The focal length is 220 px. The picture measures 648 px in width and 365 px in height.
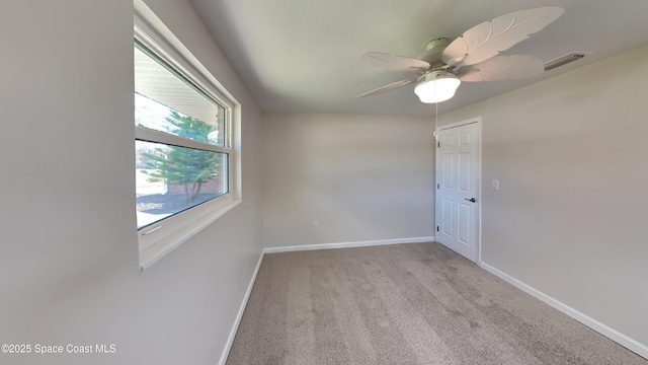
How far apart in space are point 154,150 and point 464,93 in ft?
9.68

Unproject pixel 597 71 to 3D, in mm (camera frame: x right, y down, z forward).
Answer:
(2203, -892, 1755)

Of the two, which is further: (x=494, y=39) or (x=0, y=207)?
(x=494, y=39)

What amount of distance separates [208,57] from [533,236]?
3280mm

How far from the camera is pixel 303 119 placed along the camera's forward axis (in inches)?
131

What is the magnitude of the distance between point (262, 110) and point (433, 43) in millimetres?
2391

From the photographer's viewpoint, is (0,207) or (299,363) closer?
(0,207)

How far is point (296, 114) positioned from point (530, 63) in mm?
2663

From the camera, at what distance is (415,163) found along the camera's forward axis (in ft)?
12.1

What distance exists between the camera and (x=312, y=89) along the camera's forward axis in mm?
2338

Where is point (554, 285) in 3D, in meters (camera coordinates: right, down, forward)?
(2.18, 0.97, 2.06)

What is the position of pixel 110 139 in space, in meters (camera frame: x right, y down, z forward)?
(-0.60, -0.12, 0.62)

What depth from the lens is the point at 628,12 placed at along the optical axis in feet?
3.90

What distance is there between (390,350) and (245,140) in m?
2.20

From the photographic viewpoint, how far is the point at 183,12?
1040mm

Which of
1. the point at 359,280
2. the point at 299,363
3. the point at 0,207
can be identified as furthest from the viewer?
the point at 359,280

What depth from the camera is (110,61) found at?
2.05ft

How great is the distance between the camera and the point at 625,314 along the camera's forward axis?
5.34ft

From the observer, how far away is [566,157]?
6.46 feet

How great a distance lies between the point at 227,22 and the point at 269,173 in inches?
87.7

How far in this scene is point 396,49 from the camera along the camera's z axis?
5.04 feet

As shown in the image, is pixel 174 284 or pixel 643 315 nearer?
pixel 174 284

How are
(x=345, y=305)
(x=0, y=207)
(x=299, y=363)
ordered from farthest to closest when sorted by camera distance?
(x=345, y=305) → (x=299, y=363) → (x=0, y=207)
